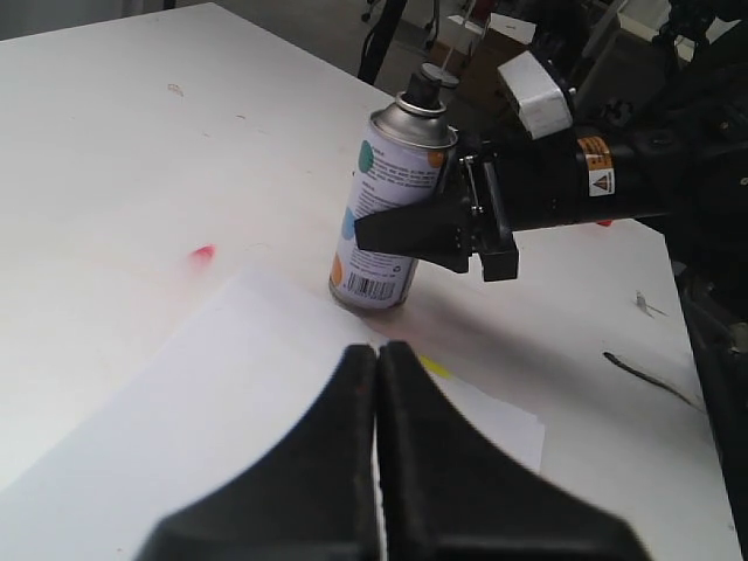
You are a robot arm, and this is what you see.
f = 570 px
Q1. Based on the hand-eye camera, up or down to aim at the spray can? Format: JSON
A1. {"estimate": "up"}

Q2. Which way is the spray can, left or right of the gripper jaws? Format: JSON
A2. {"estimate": "right"}

